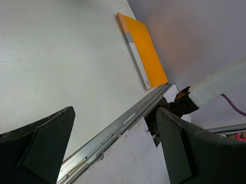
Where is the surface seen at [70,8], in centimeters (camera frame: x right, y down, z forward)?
(-13.7, -23.4, 41.1)

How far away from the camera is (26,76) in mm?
273

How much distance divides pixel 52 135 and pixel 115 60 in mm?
408

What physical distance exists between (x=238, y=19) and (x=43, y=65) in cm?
71.9

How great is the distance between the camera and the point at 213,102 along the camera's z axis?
73.8 centimetres

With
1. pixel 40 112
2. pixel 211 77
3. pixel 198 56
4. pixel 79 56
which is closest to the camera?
pixel 40 112

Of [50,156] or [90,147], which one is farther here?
[90,147]

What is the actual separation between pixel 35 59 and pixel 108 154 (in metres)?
0.26

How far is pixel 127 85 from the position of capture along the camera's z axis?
0.49 m

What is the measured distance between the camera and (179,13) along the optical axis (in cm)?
67.8

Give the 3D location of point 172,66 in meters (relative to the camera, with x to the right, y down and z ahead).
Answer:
(0.269, -0.139, 0.775)

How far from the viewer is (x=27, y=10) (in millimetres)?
315

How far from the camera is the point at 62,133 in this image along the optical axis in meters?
0.12

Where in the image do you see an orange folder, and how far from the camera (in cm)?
(144,46), 66.3 cm

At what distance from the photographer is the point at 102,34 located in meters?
0.48

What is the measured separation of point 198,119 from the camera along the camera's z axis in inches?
31.55

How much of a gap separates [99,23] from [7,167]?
0.50 meters

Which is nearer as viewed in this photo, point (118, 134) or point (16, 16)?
point (16, 16)
